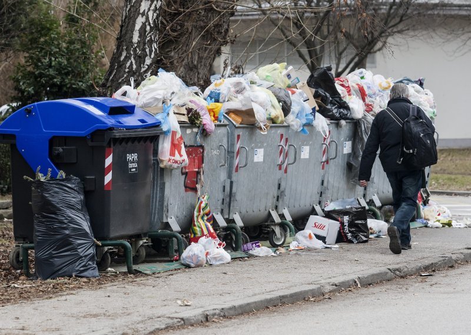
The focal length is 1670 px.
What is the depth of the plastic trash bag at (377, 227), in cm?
2112.5
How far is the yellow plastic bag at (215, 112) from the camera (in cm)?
1773.4
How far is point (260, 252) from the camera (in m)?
18.016
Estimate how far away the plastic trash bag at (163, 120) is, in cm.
1606.2
